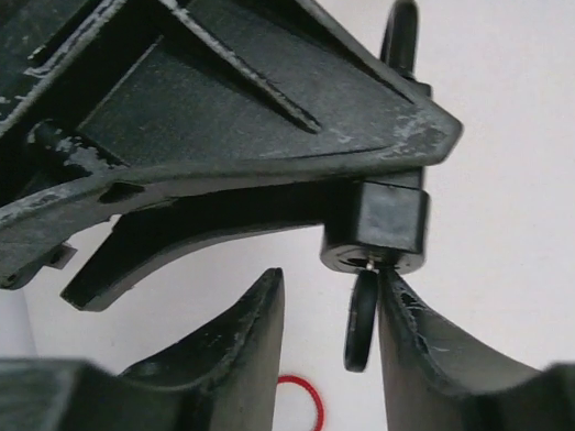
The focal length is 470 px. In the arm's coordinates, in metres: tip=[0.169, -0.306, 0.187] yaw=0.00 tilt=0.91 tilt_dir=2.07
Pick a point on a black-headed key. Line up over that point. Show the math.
Black-headed key: at (363, 323)
Spot straight below the gripper: (481, 218)
Offset right in the picture: about 0.016 m (as if seen from straight overhead; perspective puts the point's pixel left of the landing spot)
Offset up in the picture: about -0.010 m
Picture right, in the arm's axes = (cos(yaw), sin(yaw)) = (cos(0.00), sin(0.00)) = (1.000, 0.000)
Picture up, in the arm's axes = (-sin(yaw), cos(yaw)) = (0.000, 1.000)
Move = offset right * picture right + offset up * picture up = 0.016 * (1.000, 0.000) + (-0.010) * (0.000, 1.000) = (0.016, -0.010) m
New position = tip + move = (0.169, -0.306) + (0.016, -0.010) = (0.185, -0.316) m
Distance to move = sqrt(0.016^2 + (-0.010)^2) = 0.019 m
Lined up already (within 0.02 m)? 0.019 < 0.02, so yes
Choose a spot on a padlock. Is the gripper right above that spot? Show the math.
Padlock: at (388, 224)
Spot straight below the gripper: (481, 218)
Offset right in the picture: about 0.029 m (as if seen from straight overhead; perspective puts the point's pixel left of the landing spot)
Offset up in the picture: about 0.021 m
Picture right, in the arm's axes = (cos(yaw), sin(yaw)) = (cos(0.00), sin(0.00)) = (1.000, 0.000)
Picture up, in the arm's axes = (-sin(yaw), cos(yaw)) = (0.000, 1.000)
Move = offset right * picture right + offset up * picture up = 0.029 * (1.000, 0.000) + 0.021 * (0.000, 1.000) = (0.029, 0.021) m
New position = tip + move = (0.169, -0.306) + (0.029, 0.021) = (0.198, -0.285) m
Distance to move = sqrt(0.029^2 + 0.021^2) = 0.036 m
Lined up (within 0.02 m)? 0.036 >= 0.02, so no
